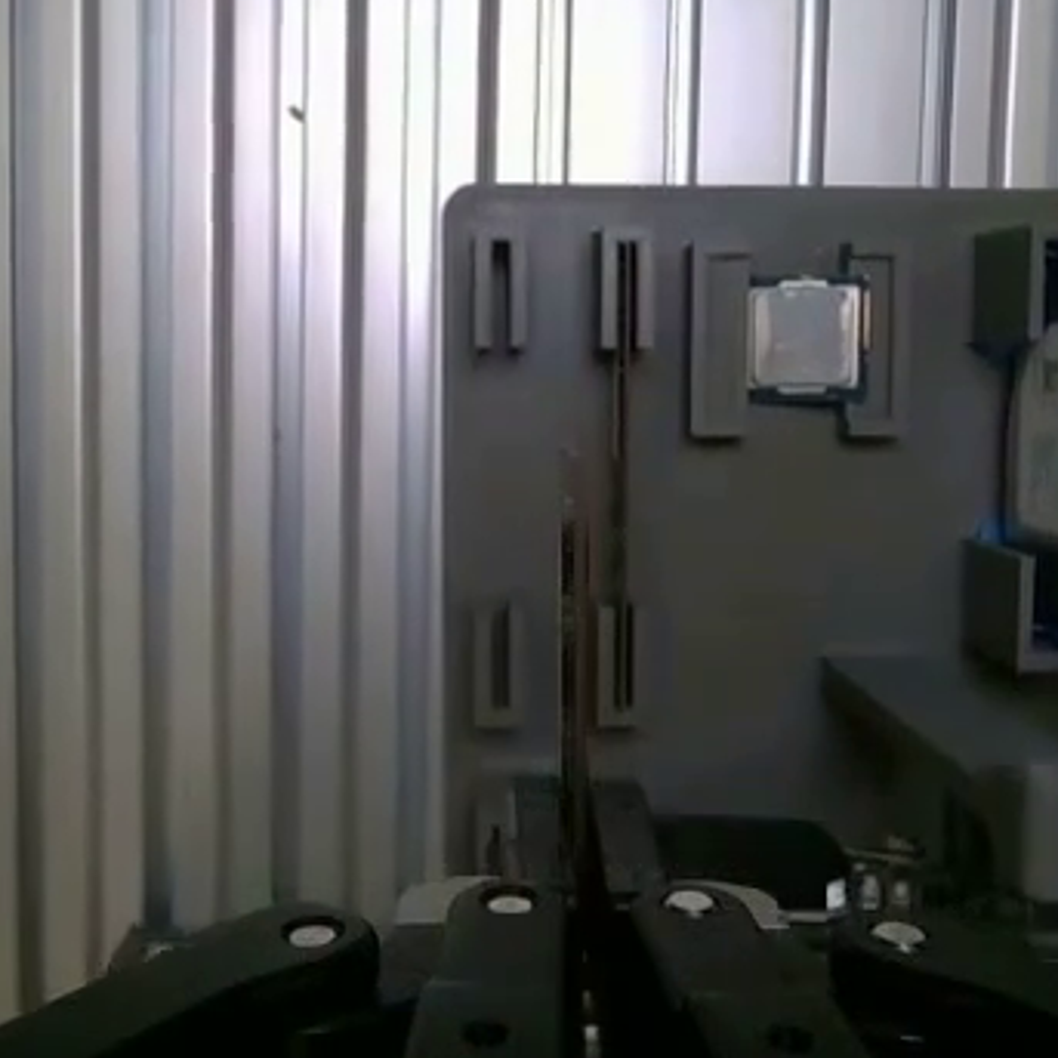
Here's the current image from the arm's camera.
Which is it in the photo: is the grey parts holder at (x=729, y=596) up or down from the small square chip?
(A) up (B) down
B
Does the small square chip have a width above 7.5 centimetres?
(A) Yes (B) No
B
